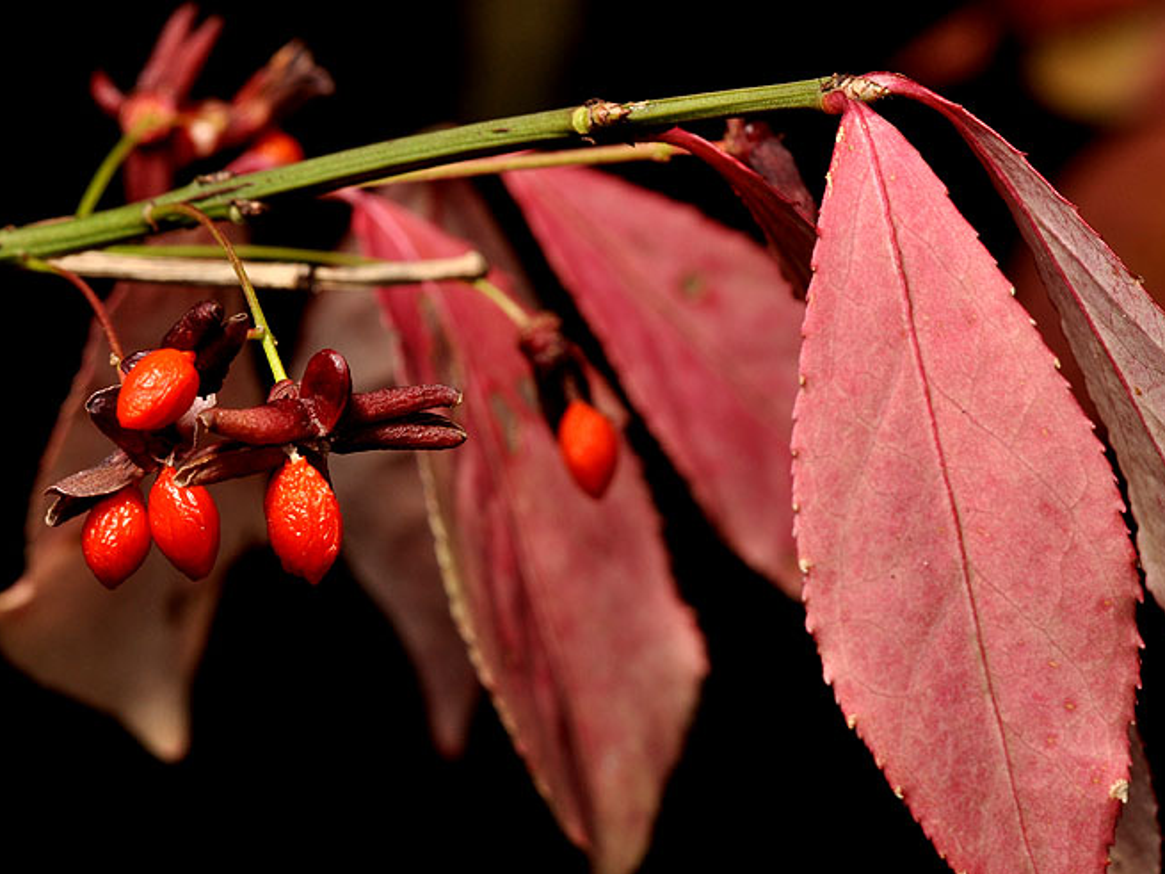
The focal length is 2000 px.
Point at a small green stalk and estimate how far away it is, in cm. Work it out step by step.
Position in the image: (241, 276)
Opposite edges: (178, 203), (287, 376)
Size in the image = sqrt((287 - 178)**2 + (376 - 203)**2) = 204 px
Real size ~ 1.1 cm
Depth = focal length * real size / size in the image = 2000 * 1.1 / 204 = 10.8 cm
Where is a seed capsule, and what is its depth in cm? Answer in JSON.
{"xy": [303, 520], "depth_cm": 10.5}
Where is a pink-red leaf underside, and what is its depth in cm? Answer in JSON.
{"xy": [964, 558], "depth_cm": 10.1}
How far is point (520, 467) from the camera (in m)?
0.141
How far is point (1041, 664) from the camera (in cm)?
10.0
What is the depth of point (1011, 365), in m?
0.101
